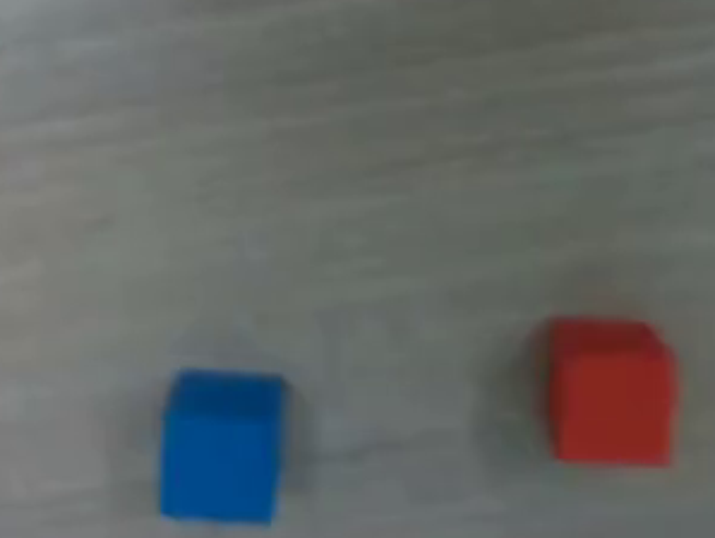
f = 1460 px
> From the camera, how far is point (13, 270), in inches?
13.3
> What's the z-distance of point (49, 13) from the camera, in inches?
12.8
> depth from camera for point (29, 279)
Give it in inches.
13.4
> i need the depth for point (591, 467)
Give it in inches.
13.8
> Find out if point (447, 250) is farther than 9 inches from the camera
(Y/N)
Y
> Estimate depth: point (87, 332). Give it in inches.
13.5
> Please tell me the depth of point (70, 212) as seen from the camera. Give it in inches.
13.2
